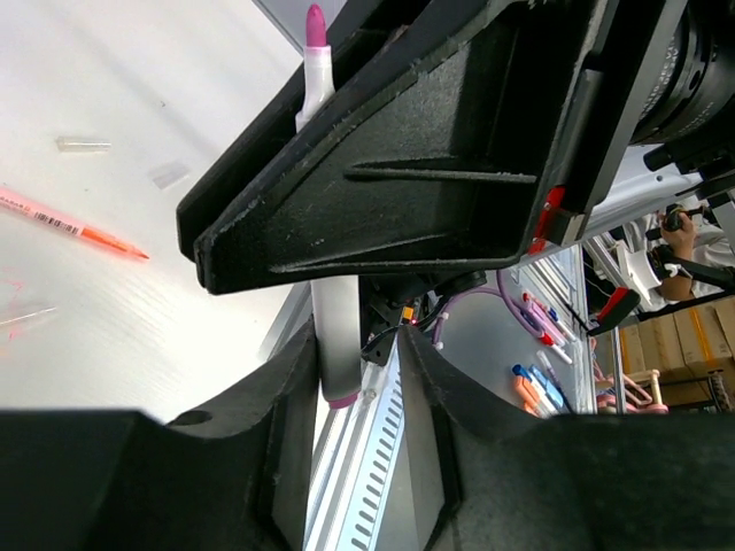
> Which has the larger depth value, the spot at pixel (629, 472) or the spot at pixel (559, 211)? Return JSON.
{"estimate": "spot at pixel (559, 211)"}
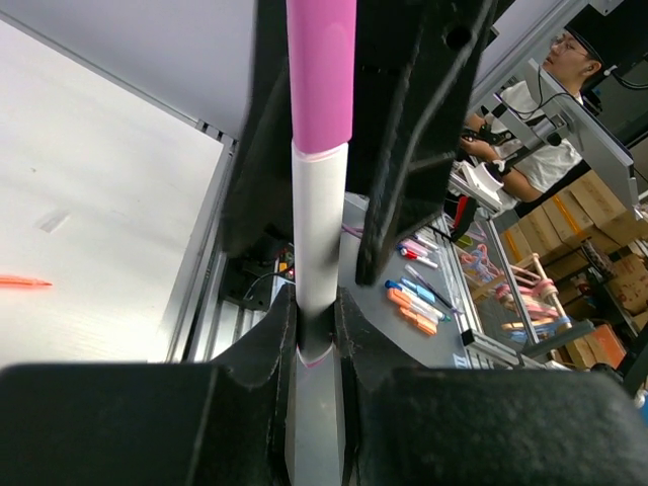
> Which has the larger depth value, the spot at pixel (187, 248) or the spot at pixel (70, 392)? Return JSON.
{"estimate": "spot at pixel (187, 248)"}
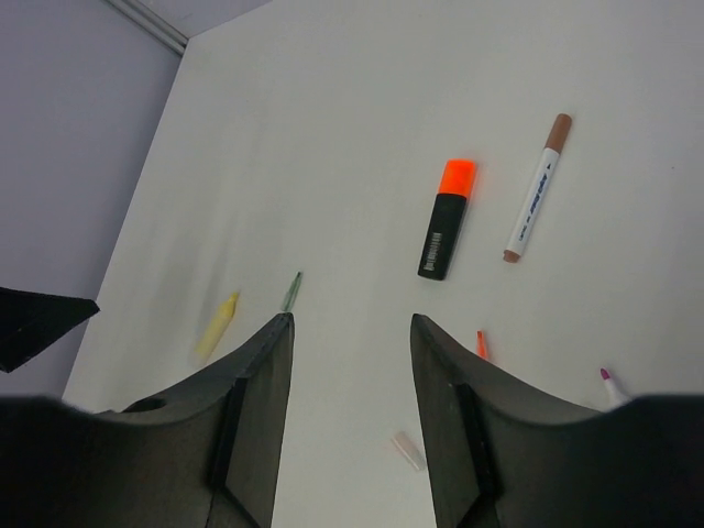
> Which has the larger depth value, the spot at pixel (202, 228) or the spot at pixel (167, 65)? Return JSON.
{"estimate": "spot at pixel (167, 65)"}
